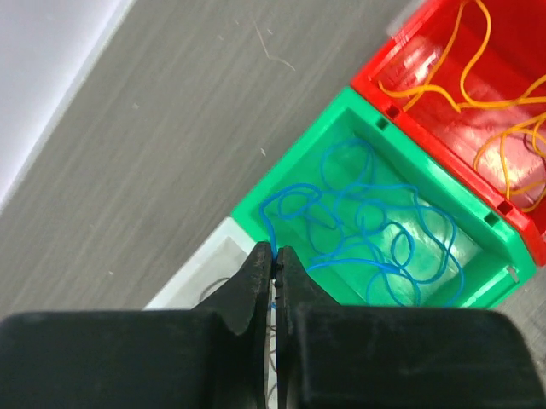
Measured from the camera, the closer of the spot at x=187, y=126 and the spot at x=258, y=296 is the spot at x=258, y=296.
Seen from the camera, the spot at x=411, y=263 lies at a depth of 30.2 cm.
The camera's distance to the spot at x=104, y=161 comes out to 38.6 cm.
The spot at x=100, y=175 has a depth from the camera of 38.7 cm.
